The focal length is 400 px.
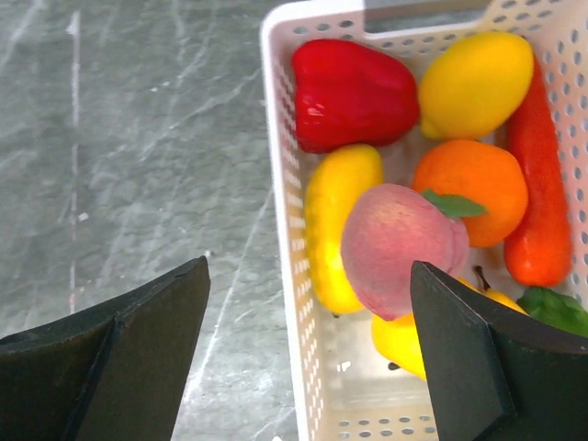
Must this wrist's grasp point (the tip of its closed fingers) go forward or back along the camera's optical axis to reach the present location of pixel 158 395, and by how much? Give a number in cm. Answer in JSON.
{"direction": "back", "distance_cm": 4.1}

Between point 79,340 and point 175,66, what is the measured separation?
1.010ft

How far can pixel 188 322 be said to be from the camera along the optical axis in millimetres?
132

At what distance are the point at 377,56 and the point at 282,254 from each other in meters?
0.146

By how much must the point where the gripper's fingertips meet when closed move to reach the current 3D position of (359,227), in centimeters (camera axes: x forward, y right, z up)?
(5.8, 2.9, 1.4)

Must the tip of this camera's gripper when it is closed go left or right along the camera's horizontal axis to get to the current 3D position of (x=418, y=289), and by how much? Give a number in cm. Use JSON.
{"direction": "right", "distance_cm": 3.6}

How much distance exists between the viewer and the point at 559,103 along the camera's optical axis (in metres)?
0.267

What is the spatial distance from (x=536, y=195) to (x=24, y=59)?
427mm

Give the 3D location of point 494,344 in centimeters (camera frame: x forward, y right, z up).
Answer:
(7.4, 3.9, -2.4)

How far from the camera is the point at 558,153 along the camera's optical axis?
273 millimetres

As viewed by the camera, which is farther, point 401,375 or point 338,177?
point 401,375

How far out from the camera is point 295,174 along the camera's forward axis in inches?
11.23

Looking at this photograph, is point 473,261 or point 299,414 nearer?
point 299,414

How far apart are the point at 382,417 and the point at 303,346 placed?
0.098m

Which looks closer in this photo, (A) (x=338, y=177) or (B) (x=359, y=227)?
(B) (x=359, y=227)

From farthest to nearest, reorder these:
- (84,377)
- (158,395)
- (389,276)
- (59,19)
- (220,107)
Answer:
(59,19), (220,107), (389,276), (158,395), (84,377)

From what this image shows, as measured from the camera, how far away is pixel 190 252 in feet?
1.090

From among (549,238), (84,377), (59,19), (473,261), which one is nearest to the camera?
(84,377)

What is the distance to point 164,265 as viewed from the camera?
13.18 inches

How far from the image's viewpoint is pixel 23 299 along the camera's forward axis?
1.151ft

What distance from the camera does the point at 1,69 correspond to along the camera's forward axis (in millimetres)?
360

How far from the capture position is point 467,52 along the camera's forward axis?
0.253m

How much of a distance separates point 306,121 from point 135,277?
0.639ft

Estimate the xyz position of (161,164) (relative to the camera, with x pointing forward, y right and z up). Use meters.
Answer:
(0.338, -0.109, 0.046)

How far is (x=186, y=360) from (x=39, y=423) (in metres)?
0.065

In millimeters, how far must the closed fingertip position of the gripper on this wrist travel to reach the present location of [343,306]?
135

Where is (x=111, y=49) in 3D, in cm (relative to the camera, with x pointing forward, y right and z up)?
(34.7, -15.4, 14.5)
